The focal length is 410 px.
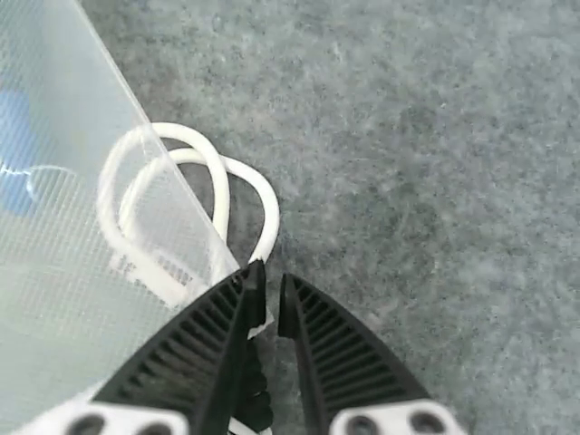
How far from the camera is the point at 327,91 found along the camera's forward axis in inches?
6.40

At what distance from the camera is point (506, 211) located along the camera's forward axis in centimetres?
16.3

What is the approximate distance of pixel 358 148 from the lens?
0.160m

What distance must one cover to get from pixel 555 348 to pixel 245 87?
156 mm

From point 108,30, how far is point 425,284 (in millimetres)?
155

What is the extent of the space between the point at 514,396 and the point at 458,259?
0.176 ft

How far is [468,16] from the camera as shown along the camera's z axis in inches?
6.93

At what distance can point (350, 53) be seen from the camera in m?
0.167

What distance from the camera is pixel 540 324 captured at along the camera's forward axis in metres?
0.157

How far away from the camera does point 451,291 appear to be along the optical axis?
6.10 inches

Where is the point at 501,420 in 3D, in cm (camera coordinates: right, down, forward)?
(7.4, 7.4, 14.9)

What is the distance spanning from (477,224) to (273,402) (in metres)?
0.102

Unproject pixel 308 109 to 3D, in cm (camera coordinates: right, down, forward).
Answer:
(0.4, -4.3, 16.1)

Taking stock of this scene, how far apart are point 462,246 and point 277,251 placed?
72 millimetres

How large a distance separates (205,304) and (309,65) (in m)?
0.104

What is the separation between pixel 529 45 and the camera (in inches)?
6.98

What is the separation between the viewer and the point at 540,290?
0.522 feet

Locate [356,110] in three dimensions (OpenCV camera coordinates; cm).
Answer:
(2.3, -4.3, 16.3)
